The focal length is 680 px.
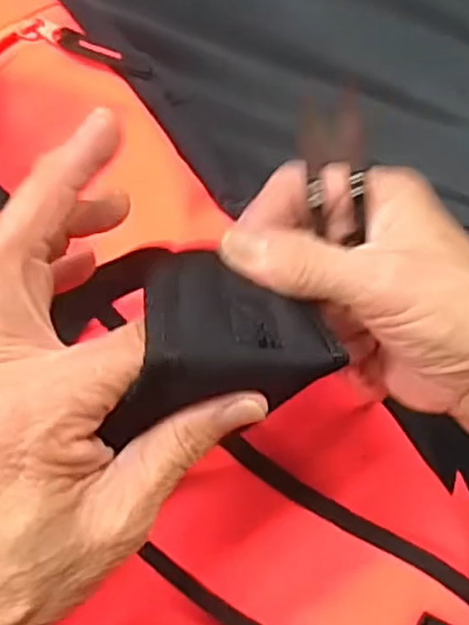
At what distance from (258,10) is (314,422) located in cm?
28.3

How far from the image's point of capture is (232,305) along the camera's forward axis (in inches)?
8.99

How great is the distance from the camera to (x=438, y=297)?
8.81 inches

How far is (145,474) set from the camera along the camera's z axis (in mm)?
220

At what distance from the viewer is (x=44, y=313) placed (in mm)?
214

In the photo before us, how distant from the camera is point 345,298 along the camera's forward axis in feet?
0.763

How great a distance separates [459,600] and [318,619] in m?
0.068

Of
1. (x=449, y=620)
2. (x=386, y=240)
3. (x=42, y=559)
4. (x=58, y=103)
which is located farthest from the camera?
(x=58, y=103)

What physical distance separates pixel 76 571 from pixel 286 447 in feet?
0.482

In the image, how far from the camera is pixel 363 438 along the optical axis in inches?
13.33

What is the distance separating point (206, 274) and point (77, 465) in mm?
72

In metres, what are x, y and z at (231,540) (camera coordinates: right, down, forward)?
(0.000, 0.109, 0.329)

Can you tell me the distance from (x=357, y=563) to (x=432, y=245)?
16.9 cm

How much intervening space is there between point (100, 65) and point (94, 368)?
0.692 ft

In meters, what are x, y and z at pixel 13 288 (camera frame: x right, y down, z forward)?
(-0.062, -0.007, 0.206)

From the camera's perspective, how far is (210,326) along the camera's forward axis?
21.7 centimetres

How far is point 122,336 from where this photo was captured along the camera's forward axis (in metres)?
0.213

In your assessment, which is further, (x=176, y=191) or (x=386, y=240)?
(x=176, y=191)

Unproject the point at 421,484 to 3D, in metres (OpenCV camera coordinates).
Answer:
(0.094, 0.087, 0.335)

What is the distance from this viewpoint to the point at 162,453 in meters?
0.223

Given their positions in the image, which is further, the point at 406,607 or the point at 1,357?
the point at 406,607

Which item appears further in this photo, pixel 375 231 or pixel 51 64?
pixel 51 64

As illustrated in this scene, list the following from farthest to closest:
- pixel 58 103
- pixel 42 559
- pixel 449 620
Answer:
pixel 58 103
pixel 449 620
pixel 42 559
